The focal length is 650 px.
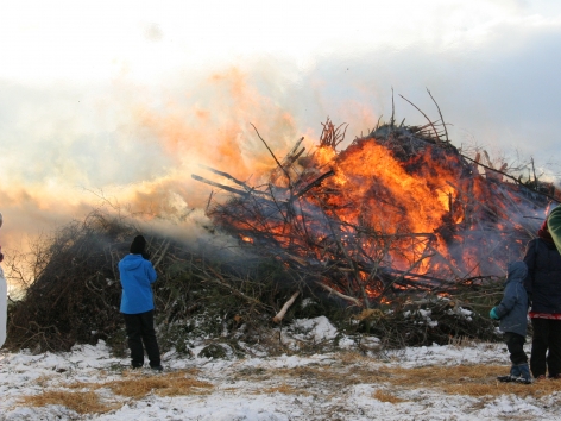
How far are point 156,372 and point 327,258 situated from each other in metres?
3.98

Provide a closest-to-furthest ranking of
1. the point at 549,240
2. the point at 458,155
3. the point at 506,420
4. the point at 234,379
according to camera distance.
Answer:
1. the point at 506,420
2. the point at 549,240
3. the point at 234,379
4. the point at 458,155

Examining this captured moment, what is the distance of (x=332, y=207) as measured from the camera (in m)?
12.4

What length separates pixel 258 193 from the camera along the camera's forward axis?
12.4m

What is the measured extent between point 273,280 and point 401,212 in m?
2.97

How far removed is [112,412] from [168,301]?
5.21m

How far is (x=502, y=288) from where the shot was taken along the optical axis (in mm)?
10604

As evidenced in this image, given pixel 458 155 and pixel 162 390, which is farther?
pixel 458 155

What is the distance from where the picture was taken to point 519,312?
274 inches

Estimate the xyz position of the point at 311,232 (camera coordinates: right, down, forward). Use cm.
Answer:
(57, 40, 1176)

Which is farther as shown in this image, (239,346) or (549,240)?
(239,346)

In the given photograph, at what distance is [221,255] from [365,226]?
2.66 meters

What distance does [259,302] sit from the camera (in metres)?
10.5

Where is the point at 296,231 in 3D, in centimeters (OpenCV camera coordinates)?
(29, 38, 1180)

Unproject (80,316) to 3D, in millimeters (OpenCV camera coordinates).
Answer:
(-3352, 1783, 10891)

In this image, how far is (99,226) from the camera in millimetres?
12404

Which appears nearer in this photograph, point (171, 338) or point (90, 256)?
point (171, 338)

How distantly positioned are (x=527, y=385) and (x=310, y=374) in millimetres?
2521

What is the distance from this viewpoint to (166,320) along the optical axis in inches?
419

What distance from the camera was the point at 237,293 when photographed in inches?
422

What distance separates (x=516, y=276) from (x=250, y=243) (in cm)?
569

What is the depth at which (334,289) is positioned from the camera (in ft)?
36.3

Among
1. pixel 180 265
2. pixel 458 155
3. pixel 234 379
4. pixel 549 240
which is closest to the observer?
pixel 549 240
